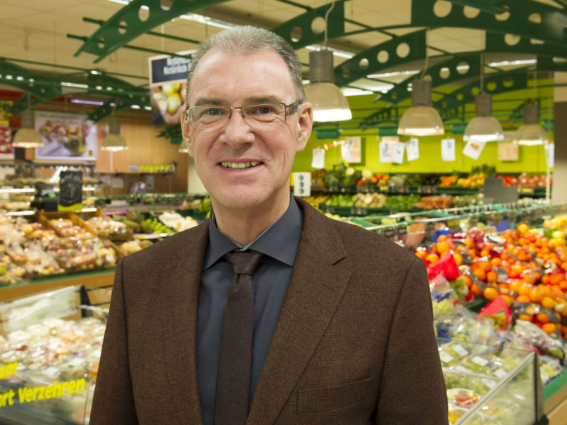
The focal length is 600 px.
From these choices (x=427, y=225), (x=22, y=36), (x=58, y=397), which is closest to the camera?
(x=58, y=397)

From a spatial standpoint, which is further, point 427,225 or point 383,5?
point 383,5

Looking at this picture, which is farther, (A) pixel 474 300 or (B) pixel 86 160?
(B) pixel 86 160

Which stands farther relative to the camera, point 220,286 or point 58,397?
point 58,397

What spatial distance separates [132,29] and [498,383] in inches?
112

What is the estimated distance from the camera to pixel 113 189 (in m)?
16.3

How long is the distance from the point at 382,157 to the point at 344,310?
9.81 meters

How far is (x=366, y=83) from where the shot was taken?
13355mm

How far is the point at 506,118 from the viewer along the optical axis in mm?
12443

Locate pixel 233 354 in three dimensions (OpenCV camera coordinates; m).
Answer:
(-0.10, 0.28, 1.16)

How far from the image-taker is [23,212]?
7.08m

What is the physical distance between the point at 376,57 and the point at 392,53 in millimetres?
172

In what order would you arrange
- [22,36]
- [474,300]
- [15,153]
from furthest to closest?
[15,153] > [22,36] > [474,300]

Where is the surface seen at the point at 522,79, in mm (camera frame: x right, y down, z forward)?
(3592, -1991, 8857)

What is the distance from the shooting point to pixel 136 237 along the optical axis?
302 inches

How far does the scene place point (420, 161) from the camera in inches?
580

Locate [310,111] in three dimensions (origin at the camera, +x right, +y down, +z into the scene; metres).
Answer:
(0.06, -0.22, 1.30)

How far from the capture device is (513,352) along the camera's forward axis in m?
2.80

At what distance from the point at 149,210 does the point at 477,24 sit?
6316mm

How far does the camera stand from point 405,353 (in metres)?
1.11

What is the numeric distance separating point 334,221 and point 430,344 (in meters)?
0.34

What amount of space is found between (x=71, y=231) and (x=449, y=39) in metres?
6.10

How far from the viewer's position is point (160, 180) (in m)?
17.9
